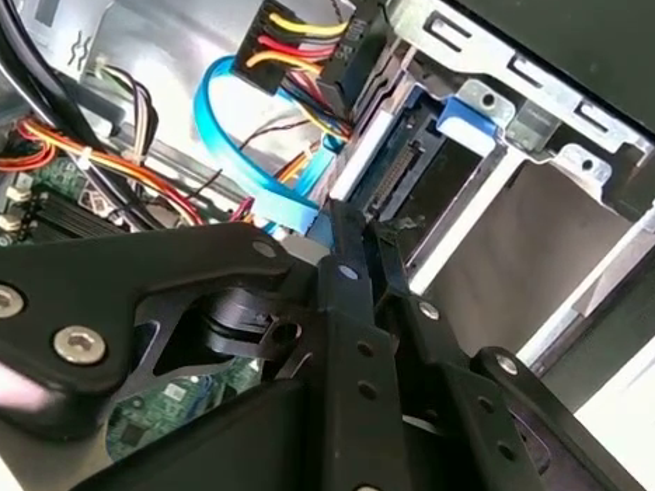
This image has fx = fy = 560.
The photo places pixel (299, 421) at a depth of 8.0 centimetres.
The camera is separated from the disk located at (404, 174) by 17.5 centimetres.
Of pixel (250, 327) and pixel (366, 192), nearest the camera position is pixel (250, 327).
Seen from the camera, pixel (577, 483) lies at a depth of 9.3 centimetres.
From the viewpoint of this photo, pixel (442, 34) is 14.3 centimetres away.
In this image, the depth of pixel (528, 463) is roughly 8.2 centimetres.
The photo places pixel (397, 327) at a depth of 12.0 centimetres.
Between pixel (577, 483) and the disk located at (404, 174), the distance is 10.5 centimetres.
